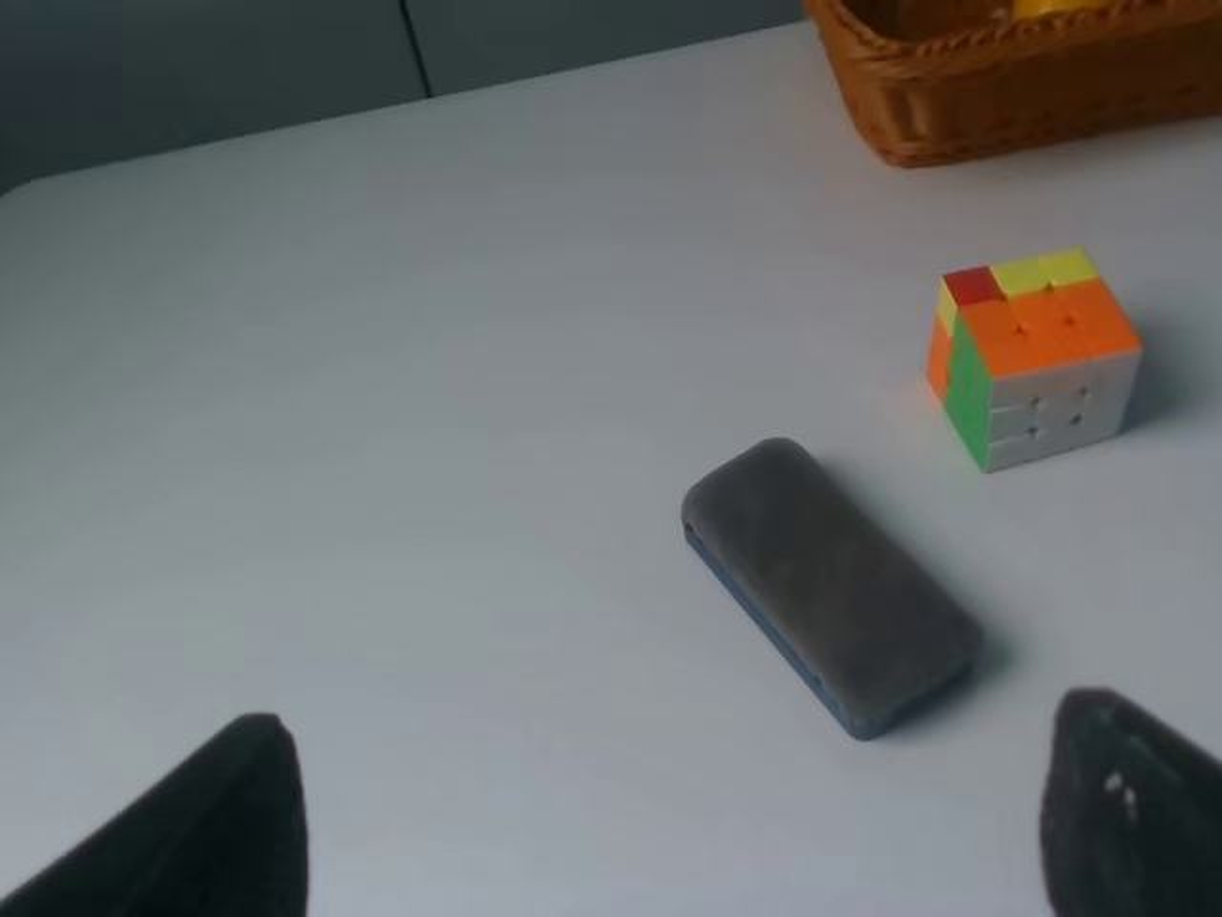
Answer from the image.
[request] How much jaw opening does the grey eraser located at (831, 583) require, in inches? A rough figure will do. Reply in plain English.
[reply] The span of the grey eraser located at (831, 583) from edge to edge is 2 inches.
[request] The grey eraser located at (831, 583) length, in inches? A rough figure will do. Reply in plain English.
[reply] The object referred to as the grey eraser located at (831, 583) is roughly 4 inches long.
